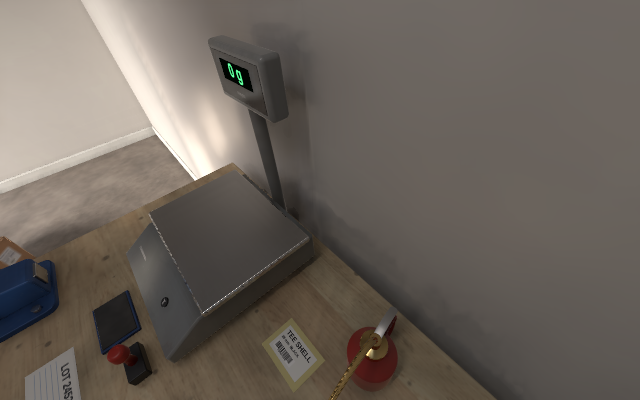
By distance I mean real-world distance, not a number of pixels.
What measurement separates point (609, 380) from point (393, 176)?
12.67 inches

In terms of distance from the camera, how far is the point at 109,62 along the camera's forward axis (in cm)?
242.4

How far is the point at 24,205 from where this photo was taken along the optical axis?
88.06 inches

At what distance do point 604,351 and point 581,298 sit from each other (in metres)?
0.07

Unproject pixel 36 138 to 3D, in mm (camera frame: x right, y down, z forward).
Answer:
(-2550, -553, 2359)

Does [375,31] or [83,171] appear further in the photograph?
[83,171]

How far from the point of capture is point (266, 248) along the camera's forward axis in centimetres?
51.3

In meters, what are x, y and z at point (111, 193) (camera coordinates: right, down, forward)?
(-1.804, -0.056, 2.269)

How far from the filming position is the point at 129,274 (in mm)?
617

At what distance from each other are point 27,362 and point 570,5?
2.939 feet

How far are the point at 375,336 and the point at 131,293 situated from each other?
0.54 metres

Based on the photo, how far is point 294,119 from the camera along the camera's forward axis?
0.51 metres

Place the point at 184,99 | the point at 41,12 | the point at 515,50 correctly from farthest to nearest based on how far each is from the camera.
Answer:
the point at 41,12 → the point at 184,99 → the point at 515,50

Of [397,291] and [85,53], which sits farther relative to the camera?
[85,53]

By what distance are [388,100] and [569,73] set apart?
0.16 metres

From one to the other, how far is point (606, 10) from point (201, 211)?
25.27 inches

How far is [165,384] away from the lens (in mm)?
453

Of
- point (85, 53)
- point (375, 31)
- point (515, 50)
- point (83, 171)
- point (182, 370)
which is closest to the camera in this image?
point (515, 50)

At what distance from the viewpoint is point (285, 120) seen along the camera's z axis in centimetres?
53.8

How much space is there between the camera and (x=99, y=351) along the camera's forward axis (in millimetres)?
499

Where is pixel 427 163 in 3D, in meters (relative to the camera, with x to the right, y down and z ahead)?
(0.131, -0.045, 0.321)

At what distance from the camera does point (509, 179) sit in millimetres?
256

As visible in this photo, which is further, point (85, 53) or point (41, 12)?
point (85, 53)
